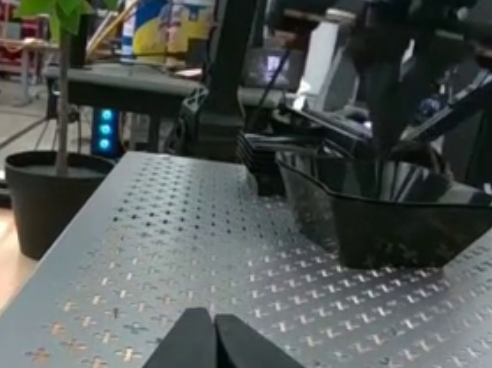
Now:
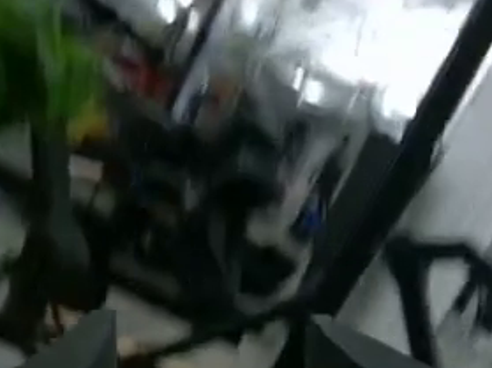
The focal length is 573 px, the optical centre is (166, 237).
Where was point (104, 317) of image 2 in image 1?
on the gripper
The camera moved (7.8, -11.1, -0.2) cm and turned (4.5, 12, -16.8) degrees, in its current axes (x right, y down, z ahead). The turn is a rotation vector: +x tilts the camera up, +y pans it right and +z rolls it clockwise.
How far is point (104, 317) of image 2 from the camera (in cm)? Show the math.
In image 1: it moves with the camera, so can't triangulate
Depth by eye ≈ 10.0 cm
